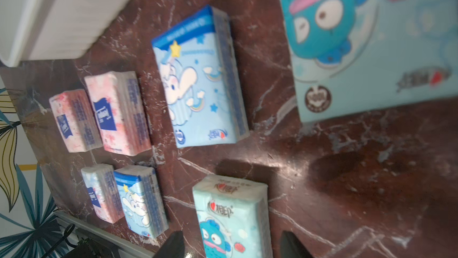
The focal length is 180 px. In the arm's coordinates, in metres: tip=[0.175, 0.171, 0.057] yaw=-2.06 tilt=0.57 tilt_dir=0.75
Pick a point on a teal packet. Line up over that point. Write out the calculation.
Teal packet: at (228, 201)
Going straight down, the gripper lands at: (252, 211)
Error right in the image ≈ -0.017 m
Error up in the image ≈ 0.001 m
Image right, in the arm's axes = (cos(yaw), sin(yaw)) = (cos(-2.06), sin(-2.06)) = (-0.470, -0.883)
Image up, in the arm's axes = (-sin(yaw), cos(yaw)) = (0.883, -0.470)
Move = error right * image right + error up * image up = -0.017 * (-0.470, -0.883) + 0.001 * (0.883, -0.470) = (0.009, 0.015) m
Target = tip + move = (0.175, 0.171) + (0.009, 0.015) = (0.184, 0.186) m
Distance to move = sqrt(0.009^2 + 0.015^2) = 0.017 m
Lined up to begin with (within 0.02 m)? 0.017 < 0.02, so yes
